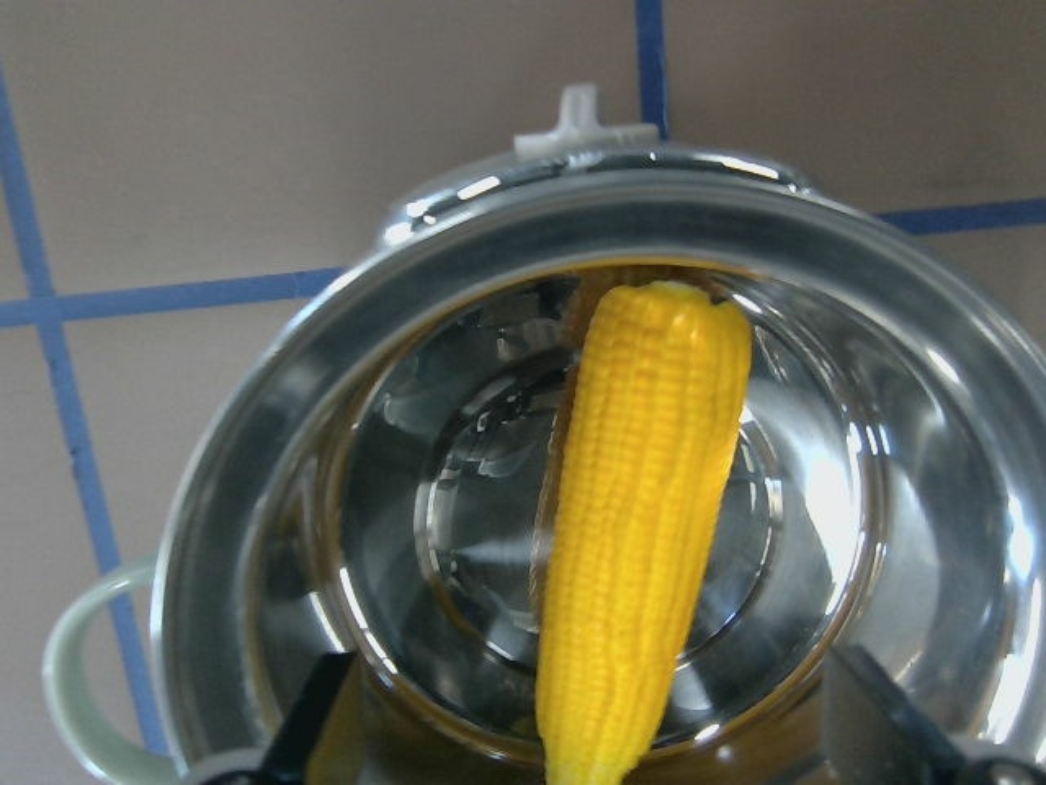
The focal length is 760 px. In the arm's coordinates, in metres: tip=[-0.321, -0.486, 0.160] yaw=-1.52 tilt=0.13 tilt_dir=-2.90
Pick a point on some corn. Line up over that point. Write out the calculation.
Corn: at (662, 375)
Where the gripper would land: (562, 531)
Gap right in the picture ≈ 0.027 m
Gap up in the picture ≈ 0.051 m
Picture right, in the arm's axes = (cos(yaw), sin(yaw)) = (cos(-1.52), sin(-1.52)) = (0.051, -0.999)
Picture up, in the arm's axes = (-sin(yaw), cos(yaw)) = (0.999, 0.051)
Move = gap right × picture right + gap up × picture up = 0.027 × (0.051, -0.999) + 0.051 × (0.999, 0.051) = (0.052, -0.024) m
Target = tip + move = (-0.321, -0.486) + (0.052, -0.024) = (-0.269, -0.510) m
Length of the move = √(0.052² + (-0.024)²) = 0.057 m
Lined up already (within 0.02 m)? 0.057 ≥ 0.02, so no
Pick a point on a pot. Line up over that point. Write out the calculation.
Pot: at (357, 502)
Where the gripper would land: (562, 531)
Gap right in the picture ≈ -0.067 m
Gap up in the picture ≈ 0.001 m
Picture right, in the arm's axes = (cos(yaw), sin(yaw)) = (cos(-1.52), sin(-1.52)) = (0.051, -0.999)
Picture up, in the arm's axes = (-sin(yaw), cos(yaw)) = (0.999, 0.051)
Move = gap right × picture right + gap up × picture up = -0.067 × (0.051, -0.999) + 0.001 × (0.999, 0.051) = (-0.002, 0.067) m
Target = tip + move = (-0.321, -0.486) + (-0.002, 0.067) = (-0.323, -0.419) m
Length of the move = √((-0.002)² + 0.067²) = 0.067 m
Lined up already (within 0.02 m)? 0.067 ≥ 0.02, so no
